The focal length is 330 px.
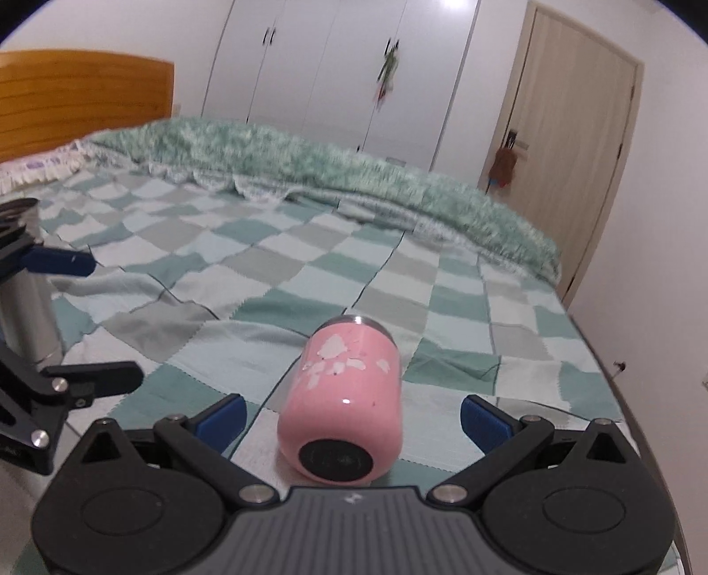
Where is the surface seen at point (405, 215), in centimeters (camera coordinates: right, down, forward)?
(12.6, -26.3, 81.2)

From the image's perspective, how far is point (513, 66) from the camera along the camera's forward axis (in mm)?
1404

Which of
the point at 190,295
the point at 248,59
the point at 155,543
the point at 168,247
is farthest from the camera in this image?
the point at 248,59

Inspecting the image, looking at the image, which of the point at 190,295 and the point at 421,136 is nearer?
the point at 190,295

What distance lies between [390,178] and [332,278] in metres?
0.506

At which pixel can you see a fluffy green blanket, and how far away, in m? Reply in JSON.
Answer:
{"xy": [354, 177], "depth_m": 0.856}

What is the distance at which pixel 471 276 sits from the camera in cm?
66.3

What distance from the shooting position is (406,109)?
1697mm

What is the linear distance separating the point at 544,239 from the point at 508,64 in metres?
1.437

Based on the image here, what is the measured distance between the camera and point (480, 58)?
1431mm

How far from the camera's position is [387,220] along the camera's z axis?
807 millimetres

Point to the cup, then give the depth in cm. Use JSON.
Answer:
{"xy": [345, 398], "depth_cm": 18.4}

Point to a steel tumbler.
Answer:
[27, 283]

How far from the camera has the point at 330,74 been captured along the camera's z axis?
167.4cm

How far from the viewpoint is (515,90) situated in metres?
1.478

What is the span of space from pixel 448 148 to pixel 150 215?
1758 millimetres

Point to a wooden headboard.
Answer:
(80, 97)

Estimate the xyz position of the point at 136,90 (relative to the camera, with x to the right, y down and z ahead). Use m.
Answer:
(-1.239, -1.282, 1.202)

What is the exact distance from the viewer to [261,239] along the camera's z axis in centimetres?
54.9

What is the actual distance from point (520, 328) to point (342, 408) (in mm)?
400

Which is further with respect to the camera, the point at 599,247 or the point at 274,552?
the point at 599,247
